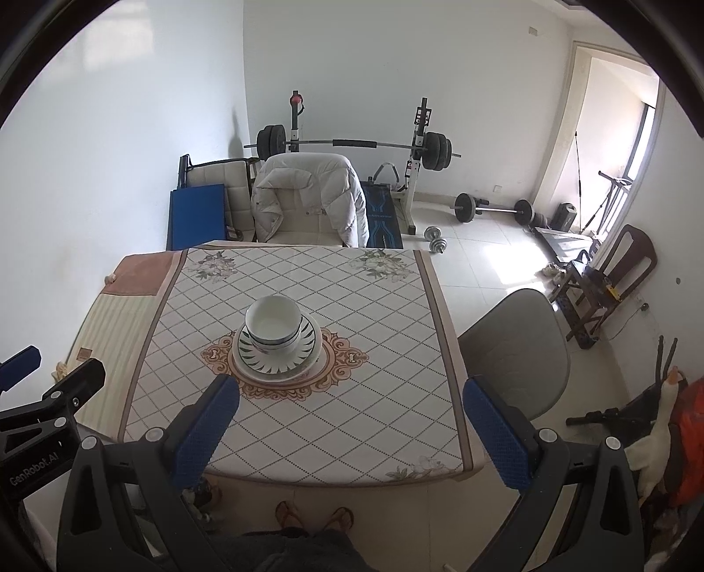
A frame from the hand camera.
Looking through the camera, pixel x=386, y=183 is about 232.2 cm away.
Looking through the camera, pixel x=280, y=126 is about 171.5 cm away.
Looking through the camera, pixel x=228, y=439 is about 47.0 cm away.
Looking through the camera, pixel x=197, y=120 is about 117.5 cm away.
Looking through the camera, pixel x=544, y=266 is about 204.8 cm away.
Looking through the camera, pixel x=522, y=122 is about 179.0 cm away.
